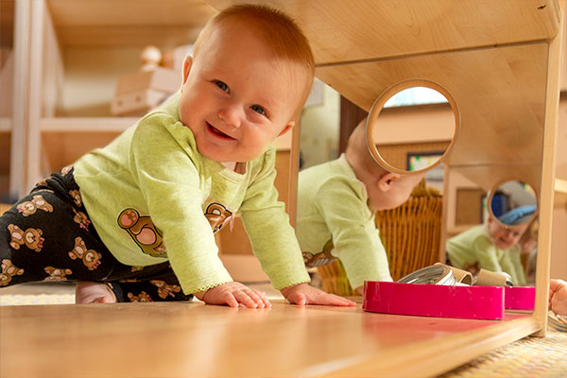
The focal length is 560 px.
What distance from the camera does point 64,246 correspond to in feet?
2.59

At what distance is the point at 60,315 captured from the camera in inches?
16.4

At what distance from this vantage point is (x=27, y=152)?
6.58 ft

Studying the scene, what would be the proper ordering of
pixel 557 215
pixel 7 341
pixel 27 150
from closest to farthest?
pixel 7 341 → pixel 557 215 → pixel 27 150

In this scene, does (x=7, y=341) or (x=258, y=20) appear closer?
(x=7, y=341)

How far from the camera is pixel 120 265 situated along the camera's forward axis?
0.85 metres

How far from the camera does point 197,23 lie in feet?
7.25

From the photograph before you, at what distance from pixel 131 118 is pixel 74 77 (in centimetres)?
43

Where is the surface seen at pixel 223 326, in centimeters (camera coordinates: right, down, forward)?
(-4, 10, 40)

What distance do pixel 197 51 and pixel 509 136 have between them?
0.48 meters

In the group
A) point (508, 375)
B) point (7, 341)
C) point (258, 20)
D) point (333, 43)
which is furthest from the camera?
point (333, 43)

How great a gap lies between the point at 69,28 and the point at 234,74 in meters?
1.81

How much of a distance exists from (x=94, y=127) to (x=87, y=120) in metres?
0.04

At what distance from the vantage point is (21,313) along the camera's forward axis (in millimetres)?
411

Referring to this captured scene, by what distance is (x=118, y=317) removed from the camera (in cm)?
43

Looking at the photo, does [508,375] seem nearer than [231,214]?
Yes

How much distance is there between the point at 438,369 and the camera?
35cm

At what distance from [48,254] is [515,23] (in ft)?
2.29

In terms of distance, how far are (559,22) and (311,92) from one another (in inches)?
14.8

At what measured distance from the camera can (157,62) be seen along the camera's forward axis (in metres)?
2.12

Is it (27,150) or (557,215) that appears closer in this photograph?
(557,215)

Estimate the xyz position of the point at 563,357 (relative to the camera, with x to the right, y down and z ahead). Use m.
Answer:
(0.28, 0.17, 0.56)

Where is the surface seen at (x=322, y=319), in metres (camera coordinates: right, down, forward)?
(0.03, 0.11, 0.48)
